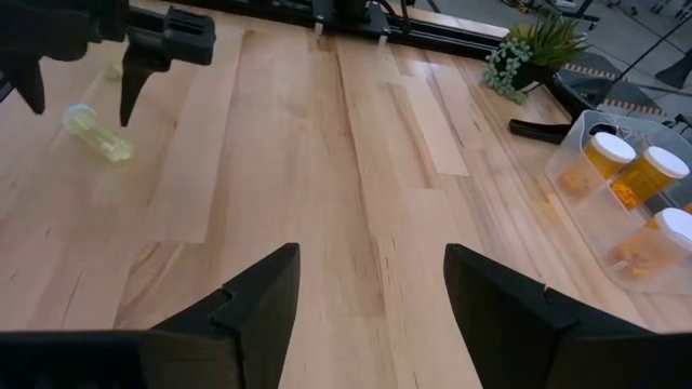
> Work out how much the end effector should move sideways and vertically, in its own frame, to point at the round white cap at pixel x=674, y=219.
right 11.3 inches; down 2.9 inches
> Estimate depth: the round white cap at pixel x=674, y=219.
12.4 inches
